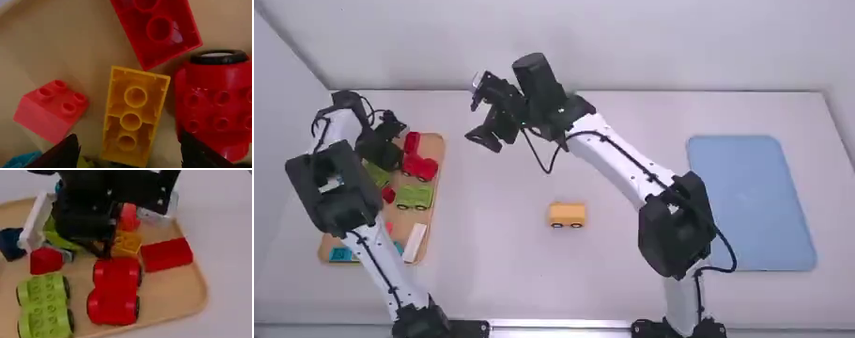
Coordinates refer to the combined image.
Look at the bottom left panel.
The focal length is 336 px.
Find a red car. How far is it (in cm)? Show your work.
Position in the image: (115, 303)
Edge pixels: (93, 289), (137, 292)
Span in pixels = √((137 − 93)² + (292 − 289)²) = 44 px
Real span ≈ 5.4 cm
Distance from the camera = focal length × real span ÷ span in pixels = 336 × 5.4 ÷ 44 = 41.2 cm
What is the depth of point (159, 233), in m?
0.496
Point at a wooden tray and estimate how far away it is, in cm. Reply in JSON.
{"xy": [164, 295], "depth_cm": 43.3}
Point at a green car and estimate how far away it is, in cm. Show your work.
Position in the image: (45, 311)
Edge pixels: (20, 312), (68, 307)
Span in pixels = √((68 − 20)² + (312 − 307)²) = 48 px
Real span ≈ 5.7 cm
Distance from the camera = focal length × real span ÷ span in pixels = 336 × 5.7 ÷ 48 = 39.9 cm
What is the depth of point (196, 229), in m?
0.508
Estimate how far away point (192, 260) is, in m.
0.459
